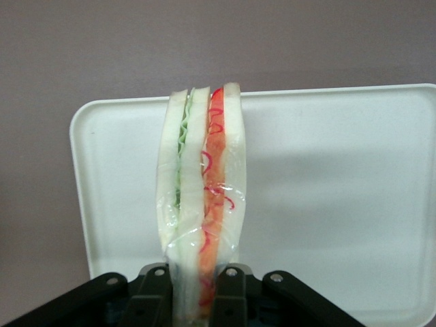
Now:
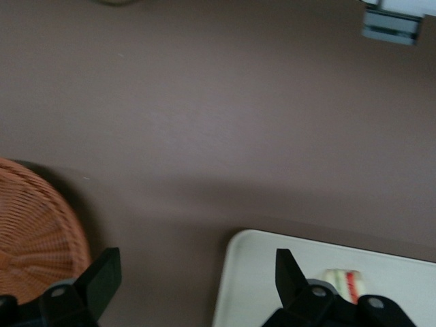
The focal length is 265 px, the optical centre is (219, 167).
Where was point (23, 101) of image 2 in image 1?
out of view
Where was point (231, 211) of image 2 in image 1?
[67, 88]
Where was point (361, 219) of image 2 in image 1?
[248, 53]
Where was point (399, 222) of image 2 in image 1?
[304, 43]
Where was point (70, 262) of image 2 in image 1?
out of view
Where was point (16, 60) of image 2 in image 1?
out of view
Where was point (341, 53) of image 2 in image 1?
out of view
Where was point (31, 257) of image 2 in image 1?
out of view
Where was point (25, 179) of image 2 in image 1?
out of view
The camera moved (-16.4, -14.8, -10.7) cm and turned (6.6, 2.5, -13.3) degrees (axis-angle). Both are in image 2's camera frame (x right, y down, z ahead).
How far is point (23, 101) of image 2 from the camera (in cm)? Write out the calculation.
Same point in image 1: out of view, so can't triangulate
Depth ≈ 37.5 cm
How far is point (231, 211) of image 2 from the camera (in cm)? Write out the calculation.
Same point in image 1: (67, 88)
Lens distortion: small
With the camera's turn undone = (67, 88) rotated by (-6.6, -2.5, 13.3) degrees = (76, 85)
Shift in x = 76 − 231 = -155 px
Pixels from centre = 76 − 219 = -143 px
Depth = (focal length × move right − pixels from centre × move ahead) / shift = (265 × (-16.4) − (-143) × (-10.7)) / (-155) = (-4346 − 1530.1) / (-155) = -5876.1 / (-155) = 37.9 cm
